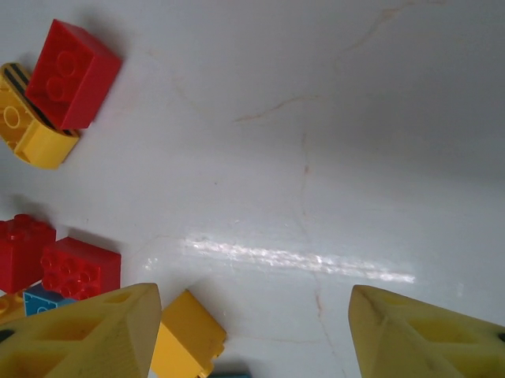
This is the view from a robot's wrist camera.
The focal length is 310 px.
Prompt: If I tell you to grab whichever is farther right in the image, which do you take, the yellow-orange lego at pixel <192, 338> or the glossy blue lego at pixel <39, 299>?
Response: the yellow-orange lego

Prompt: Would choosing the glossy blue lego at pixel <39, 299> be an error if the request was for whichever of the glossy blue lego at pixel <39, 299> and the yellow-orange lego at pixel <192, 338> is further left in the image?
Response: no

